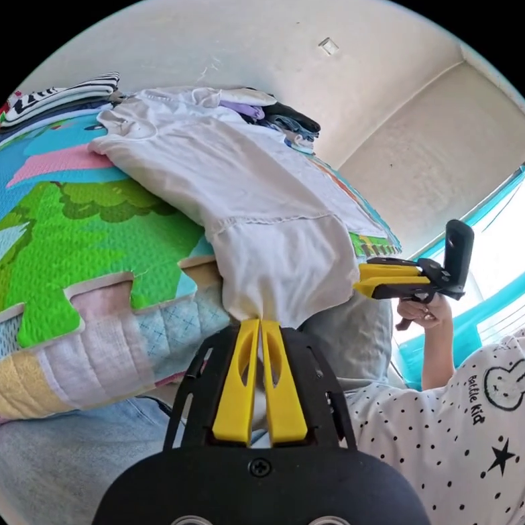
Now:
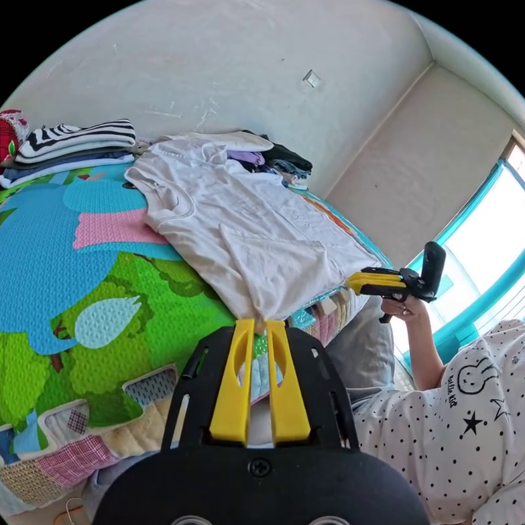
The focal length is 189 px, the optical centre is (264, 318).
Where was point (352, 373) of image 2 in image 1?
[339, 359]
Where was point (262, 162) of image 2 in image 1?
[261, 116]
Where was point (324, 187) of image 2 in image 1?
[336, 158]
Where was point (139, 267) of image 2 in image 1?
[45, 194]
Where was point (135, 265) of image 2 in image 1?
[44, 192]
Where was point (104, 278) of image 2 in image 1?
[12, 209]
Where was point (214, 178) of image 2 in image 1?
[198, 121]
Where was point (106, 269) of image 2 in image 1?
[18, 199]
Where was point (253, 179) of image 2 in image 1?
[248, 129]
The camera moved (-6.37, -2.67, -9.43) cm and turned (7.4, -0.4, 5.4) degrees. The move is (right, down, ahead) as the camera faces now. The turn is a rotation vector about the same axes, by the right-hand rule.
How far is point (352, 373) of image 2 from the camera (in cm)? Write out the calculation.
Same point in image 1: (339, 359)
Lens distortion: too large to triangulate
Depth by eye ≈ 53.4 cm
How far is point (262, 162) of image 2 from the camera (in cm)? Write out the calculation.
Same point in image 1: (261, 116)
Lens distortion: too large to triangulate
Depth by eye ≈ 65.2 cm
